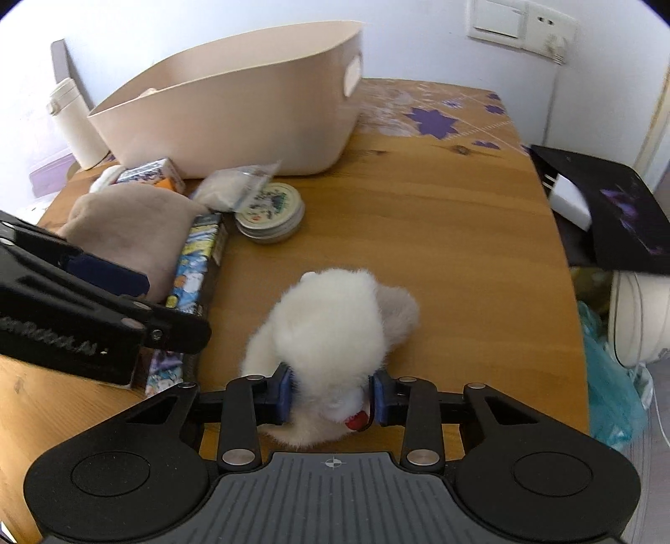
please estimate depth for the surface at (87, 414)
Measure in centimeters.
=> 16.4 centimeters
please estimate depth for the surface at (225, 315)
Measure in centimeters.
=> 20.0 centimeters
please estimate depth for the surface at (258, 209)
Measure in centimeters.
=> 22.2 centimeters
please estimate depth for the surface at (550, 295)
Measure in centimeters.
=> 18.6 centimeters
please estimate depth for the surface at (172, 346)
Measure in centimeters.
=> 14.4 centimeters
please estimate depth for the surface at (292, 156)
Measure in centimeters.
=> 24.1 centimeters
